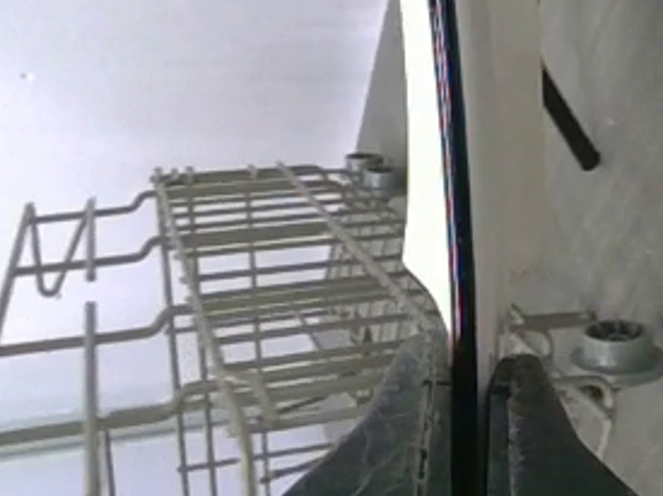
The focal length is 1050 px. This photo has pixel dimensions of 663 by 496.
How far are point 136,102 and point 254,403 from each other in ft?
1.527

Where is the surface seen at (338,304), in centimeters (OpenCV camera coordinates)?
(0.5, 2.5, 45.9)

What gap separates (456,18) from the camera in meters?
0.115

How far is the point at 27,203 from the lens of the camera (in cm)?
82.5

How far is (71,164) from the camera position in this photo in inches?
31.67

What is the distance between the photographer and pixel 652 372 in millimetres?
364

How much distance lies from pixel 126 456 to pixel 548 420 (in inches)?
41.11

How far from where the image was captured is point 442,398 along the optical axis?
0.379 ft

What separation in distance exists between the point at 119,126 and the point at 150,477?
451mm

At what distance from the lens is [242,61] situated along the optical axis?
75.3 centimetres

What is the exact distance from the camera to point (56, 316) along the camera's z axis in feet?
3.119

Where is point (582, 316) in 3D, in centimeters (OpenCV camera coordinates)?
(11.2, 3.0, 45.1)

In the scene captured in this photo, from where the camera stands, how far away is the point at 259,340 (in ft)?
1.364

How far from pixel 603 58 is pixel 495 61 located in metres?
0.309

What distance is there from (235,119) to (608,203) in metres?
0.422

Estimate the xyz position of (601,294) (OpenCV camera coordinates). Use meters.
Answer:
(0.117, 0.020, 0.438)

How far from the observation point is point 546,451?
0.098 metres
